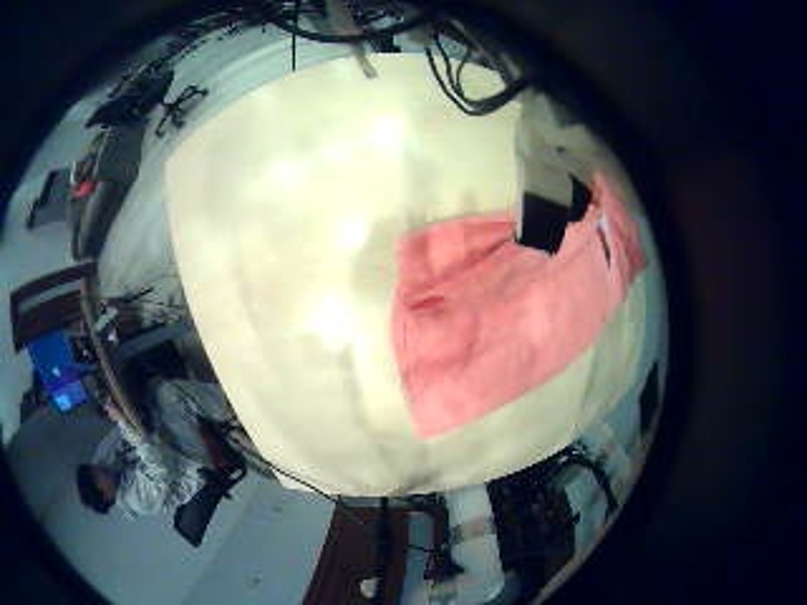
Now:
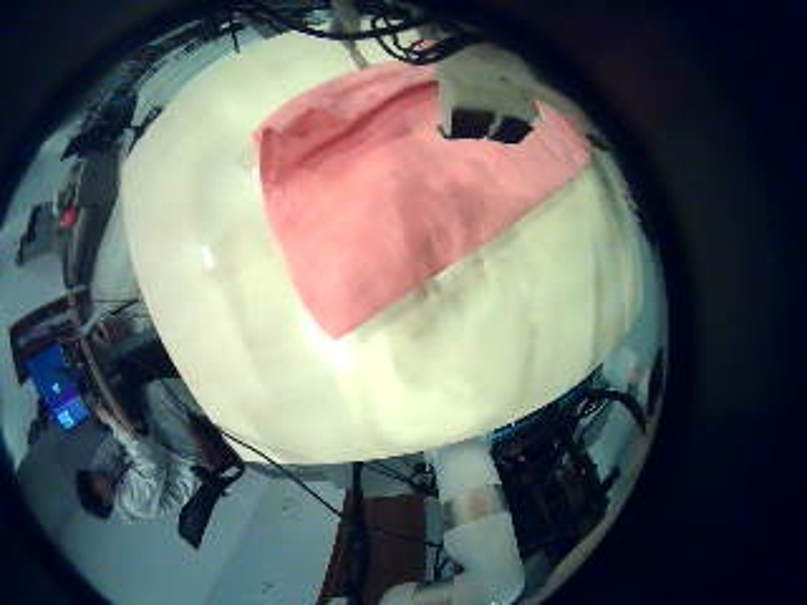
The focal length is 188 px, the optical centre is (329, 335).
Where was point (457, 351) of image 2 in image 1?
[488, 435]
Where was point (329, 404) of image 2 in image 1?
[390, 461]
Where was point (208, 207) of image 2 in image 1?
[320, 291]
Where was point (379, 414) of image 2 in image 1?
[424, 468]
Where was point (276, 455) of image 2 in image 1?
[322, 486]
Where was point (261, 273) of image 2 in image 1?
[370, 373]
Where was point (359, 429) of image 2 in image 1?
[405, 476]
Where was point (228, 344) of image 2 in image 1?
[314, 413]
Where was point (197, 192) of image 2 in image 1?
[305, 266]
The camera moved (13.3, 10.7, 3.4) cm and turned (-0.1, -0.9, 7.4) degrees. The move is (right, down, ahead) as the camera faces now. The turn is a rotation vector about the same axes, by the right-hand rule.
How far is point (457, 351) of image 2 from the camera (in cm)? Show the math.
Match in image 1: (488, 435)
Lens distortion: too large to triangulate
Depth ≈ 17.7 cm
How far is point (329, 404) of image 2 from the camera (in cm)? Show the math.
Match in image 1: (390, 461)
Lens distortion: too large to triangulate
Depth ≈ 23.5 cm
